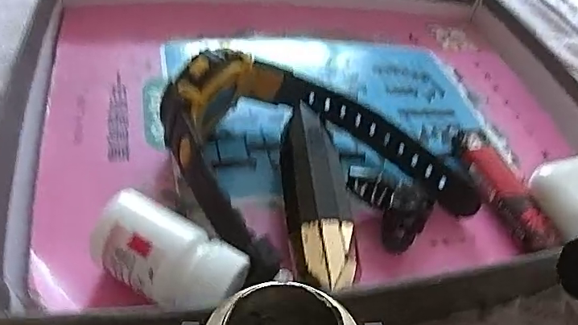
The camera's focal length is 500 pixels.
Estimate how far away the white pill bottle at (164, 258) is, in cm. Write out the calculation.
True size ≈ 2.7 cm
Endpoints: (142, 294), (189, 221)
Size in pixels = √((189 - 142)² + (294 - 221)²) = 87 px
Depth = focal length × true size / size in pixels = 500 × 2.7 / 87 = 15.5 cm
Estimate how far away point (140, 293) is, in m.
0.15
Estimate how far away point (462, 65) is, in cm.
29.9
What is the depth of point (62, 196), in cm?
17.8
